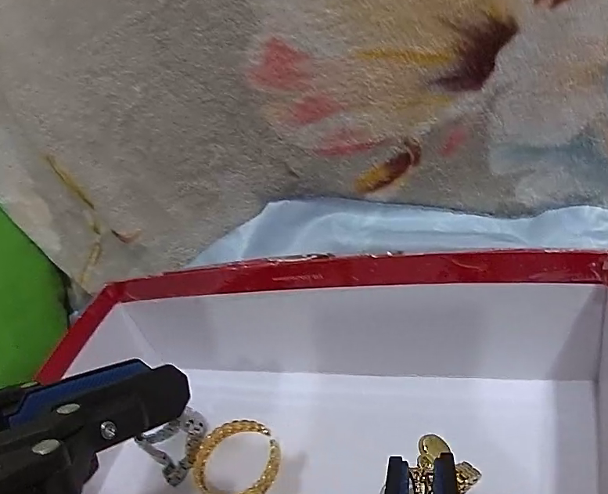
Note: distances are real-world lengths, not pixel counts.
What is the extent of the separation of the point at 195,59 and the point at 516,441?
0.991 ft

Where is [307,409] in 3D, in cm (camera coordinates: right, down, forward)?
(0.1, 9.8, 28.5)

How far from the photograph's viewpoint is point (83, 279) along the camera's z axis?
509 mm

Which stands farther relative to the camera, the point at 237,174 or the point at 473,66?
the point at 237,174

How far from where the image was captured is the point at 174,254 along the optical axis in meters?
0.439

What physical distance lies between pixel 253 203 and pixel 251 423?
173 millimetres

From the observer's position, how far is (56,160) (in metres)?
0.400

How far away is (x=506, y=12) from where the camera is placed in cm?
22.0

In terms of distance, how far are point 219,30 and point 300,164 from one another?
0.367 ft

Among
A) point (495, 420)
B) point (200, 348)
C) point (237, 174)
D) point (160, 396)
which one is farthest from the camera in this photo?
point (237, 174)

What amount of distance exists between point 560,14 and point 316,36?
134mm

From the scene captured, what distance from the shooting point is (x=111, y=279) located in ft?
1.640

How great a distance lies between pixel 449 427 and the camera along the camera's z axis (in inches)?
9.32

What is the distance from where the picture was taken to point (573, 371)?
225 mm

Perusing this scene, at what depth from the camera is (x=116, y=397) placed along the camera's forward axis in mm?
134

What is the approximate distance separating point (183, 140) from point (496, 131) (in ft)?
0.727

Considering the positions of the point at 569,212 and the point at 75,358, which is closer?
the point at 569,212

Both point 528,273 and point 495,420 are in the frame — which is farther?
point 495,420

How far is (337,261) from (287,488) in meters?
0.126

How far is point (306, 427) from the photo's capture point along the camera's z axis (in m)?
0.273

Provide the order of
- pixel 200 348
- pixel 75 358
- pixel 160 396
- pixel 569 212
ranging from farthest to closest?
pixel 200 348 → pixel 75 358 → pixel 569 212 → pixel 160 396

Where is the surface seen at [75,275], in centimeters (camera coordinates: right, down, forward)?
(-26.0, 1.9, 50.7)

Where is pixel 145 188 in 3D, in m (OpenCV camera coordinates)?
(-0.135, -0.054, 0.398)
